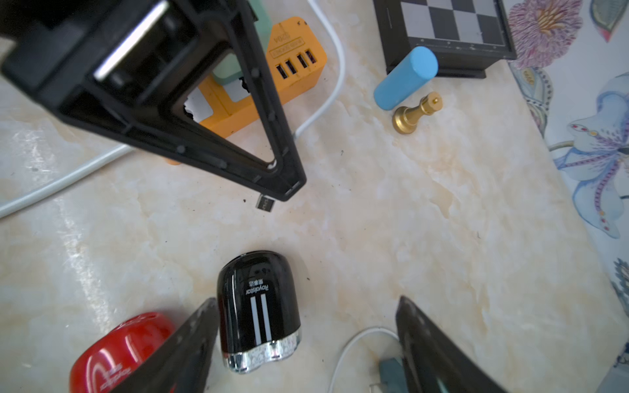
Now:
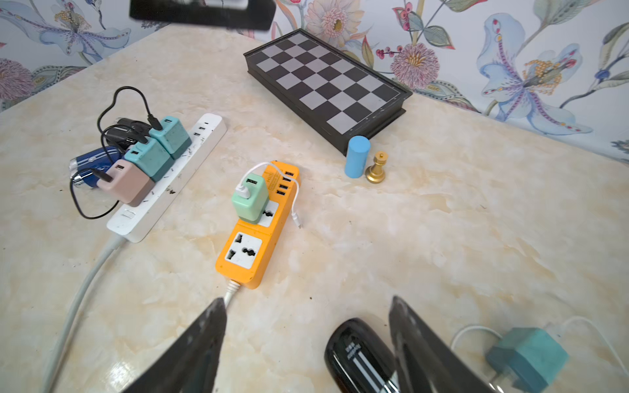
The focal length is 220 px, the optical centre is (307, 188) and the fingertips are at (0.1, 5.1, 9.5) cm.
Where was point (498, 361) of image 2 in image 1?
[390, 375]
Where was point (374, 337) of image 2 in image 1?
[289, 286]
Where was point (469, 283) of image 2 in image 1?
[414, 293]
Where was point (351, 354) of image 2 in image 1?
[251, 291]
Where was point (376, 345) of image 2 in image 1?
[287, 296]
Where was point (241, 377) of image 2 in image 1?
[108, 228]
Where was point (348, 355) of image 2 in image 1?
[248, 289]
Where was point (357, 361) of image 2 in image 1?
[254, 302]
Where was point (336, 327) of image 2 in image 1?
[254, 249]
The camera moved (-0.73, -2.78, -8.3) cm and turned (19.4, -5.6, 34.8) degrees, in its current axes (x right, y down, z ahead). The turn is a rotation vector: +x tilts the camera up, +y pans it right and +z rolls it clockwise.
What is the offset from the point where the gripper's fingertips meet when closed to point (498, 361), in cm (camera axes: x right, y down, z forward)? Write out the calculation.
Same point in image 1: (390, 375)
Lens distortion: small, but non-square pixels can throw off triangulation
Depth by eye ≈ 21.0 cm
Right of the camera ≈ 18.3 cm
Down from the camera ≈ 15.4 cm
From the fingertips = (right, down, depth) − fingertips = (18.3, 15.4, 21.0) − (0.1, 5.1, 9.5) = (18.2, 10.3, 11.5) cm
Is that point where the fingertips would close? no
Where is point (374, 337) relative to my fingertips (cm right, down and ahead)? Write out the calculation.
Same point in image 1: (289, 286)
Lens distortion: small, but non-square pixels can throw off triangulation
Depth by eye ≈ 21.4 cm
Right of the camera ≈ 6.6 cm
Down from the camera ≈ 13.6 cm
From the fingertips = (right, down, depth) − fingertips = (6.6, 13.6, 21.4) − (0.1, 5.1, 9.5) = (6.5, 8.5, 11.9) cm
Is that point where the fingertips would close? no
